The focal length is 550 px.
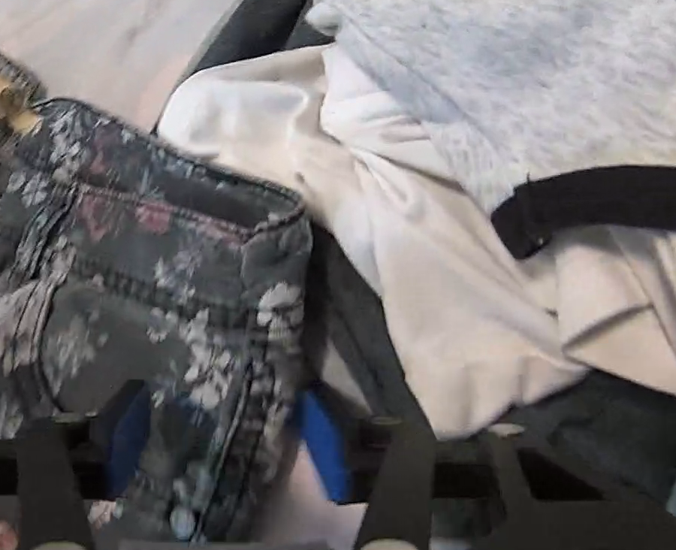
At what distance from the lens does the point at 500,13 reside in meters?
0.122

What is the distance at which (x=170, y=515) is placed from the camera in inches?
5.26

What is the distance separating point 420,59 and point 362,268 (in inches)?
2.39

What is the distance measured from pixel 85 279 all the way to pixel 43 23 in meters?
0.221

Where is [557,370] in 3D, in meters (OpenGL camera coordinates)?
(0.057, -0.024, -0.135)

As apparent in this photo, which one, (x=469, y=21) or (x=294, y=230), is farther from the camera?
(x=294, y=230)

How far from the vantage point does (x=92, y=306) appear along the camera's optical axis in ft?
0.530

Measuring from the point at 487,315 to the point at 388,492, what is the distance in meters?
0.078

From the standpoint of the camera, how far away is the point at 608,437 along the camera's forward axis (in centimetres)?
12.6

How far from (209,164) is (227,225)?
0.022 metres

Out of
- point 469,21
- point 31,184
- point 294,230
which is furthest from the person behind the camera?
point 31,184

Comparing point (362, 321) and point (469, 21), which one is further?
point (362, 321)

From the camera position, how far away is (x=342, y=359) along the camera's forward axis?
0.542 feet

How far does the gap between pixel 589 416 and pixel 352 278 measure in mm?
81

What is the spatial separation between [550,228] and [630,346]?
0.034 meters

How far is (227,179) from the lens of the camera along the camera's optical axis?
0.168 meters

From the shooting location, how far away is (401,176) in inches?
6.09

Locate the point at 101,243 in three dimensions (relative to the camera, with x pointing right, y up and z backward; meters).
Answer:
(-0.077, 0.010, -0.171)

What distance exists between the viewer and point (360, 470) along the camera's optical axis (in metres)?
0.089

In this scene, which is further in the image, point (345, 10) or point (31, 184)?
point (31, 184)

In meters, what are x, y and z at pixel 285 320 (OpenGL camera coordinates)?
(-0.013, -0.011, -0.140)

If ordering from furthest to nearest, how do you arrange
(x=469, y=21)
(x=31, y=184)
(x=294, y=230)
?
(x=31, y=184)
(x=294, y=230)
(x=469, y=21)

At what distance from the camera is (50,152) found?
19.3 centimetres
